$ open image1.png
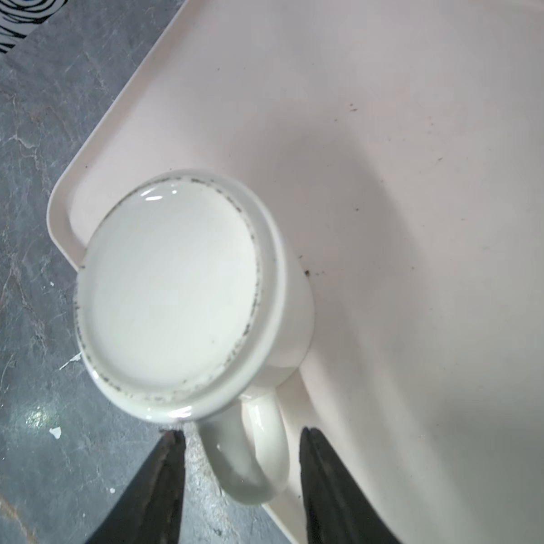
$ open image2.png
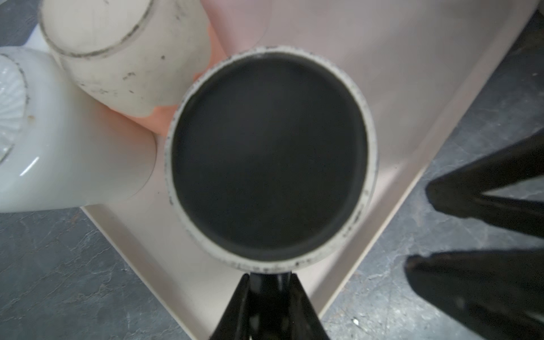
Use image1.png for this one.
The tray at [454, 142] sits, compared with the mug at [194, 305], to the right in the photo.
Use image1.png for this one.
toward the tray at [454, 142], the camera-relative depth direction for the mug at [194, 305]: farther
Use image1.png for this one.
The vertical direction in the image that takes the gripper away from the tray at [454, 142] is down.
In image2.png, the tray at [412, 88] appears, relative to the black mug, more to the right.
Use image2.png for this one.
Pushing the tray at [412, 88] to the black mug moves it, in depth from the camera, closer
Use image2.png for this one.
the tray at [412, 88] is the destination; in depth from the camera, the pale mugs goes farther
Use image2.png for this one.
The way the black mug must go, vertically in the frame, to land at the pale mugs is up.
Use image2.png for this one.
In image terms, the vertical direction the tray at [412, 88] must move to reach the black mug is down.
